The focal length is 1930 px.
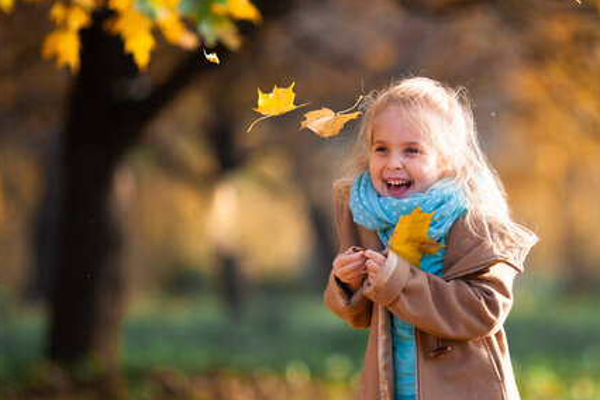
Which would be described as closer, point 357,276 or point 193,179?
point 357,276

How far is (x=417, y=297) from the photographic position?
16.9 ft

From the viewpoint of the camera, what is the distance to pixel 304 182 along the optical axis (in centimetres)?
3706

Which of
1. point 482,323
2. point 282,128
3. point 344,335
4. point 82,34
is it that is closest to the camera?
point 482,323

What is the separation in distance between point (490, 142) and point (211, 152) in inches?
439

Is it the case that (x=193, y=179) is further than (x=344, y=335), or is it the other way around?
(x=193, y=179)

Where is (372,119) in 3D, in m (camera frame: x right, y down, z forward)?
(0.21, -0.24, 5.71)

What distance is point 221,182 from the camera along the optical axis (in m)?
29.9

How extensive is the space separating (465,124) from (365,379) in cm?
81

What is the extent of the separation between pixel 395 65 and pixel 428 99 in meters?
23.1

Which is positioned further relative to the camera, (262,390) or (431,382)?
(262,390)

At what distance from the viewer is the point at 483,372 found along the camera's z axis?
5.39 m

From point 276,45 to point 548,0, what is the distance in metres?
10.6

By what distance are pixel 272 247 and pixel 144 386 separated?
114 ft

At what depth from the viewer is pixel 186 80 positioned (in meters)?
14.9

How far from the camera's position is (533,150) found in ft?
126

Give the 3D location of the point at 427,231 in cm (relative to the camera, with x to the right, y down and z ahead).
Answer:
(35, 9, 528)

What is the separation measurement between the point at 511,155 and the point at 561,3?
25425 mm

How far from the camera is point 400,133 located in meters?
5.44

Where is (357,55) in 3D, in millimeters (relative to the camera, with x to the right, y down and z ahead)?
(880, -2227, 29799)

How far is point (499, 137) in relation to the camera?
41.9 metres

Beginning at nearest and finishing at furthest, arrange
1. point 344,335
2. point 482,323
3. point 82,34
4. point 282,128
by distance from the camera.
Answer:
point 482,323, point 82,34, point 344,335, point 282,128

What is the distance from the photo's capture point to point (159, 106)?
599 inches
